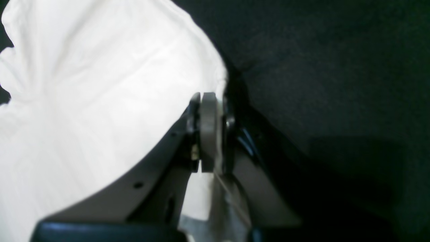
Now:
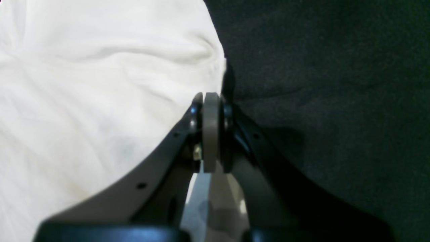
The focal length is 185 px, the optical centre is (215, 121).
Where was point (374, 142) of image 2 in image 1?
[307, 106]
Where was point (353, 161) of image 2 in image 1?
[293, 132]
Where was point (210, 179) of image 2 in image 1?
hidden
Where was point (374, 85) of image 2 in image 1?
[288, 52]
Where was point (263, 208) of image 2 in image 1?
on the gripper
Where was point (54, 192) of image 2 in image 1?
hidden
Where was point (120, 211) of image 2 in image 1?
on the gripper
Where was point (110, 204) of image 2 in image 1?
on the gripper
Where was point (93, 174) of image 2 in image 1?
hidden
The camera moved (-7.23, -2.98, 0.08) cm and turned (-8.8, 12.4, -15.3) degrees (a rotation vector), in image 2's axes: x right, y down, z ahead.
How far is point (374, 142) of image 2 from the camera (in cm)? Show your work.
In image 1: (307, 106)
Lens distortion: small
Corrected for the turn = (307, 106) rotated by (8.8, -12.4, 15.3) degrees = (267, 98)
Disparity in x = 267 - 374 = -107 px
Pixels from centre = 267 - 215 = 52 px
Depth = (focal length * move right - pixels from centre * move ahead) / disparity = (185 * (-7.23) - 52 * 0.08) / (-107) = (-1337.55 - 4.16) / (-107) = -1341.71 / (-107) = 12.5 cm
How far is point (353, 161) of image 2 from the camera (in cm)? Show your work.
In image 1: (293, 132)
Lens distortion: small
Corrected for the turn = (293, 132) rotated by (8.8, -12.4, 15.3) degrees = (248, 118)
Disparity in x = 248 - 353 = -105 px
Pixels from centre = 248 - 215 = 33 px
Depth = (focal length * move right - pixels from centre * move ahead) / disparity = (185 * (-7.23) - 33 * 0.08) / (-105) = (-1337.55 - 2.64) / (-105) = -1340.19 / (-105) = 12.8 cm
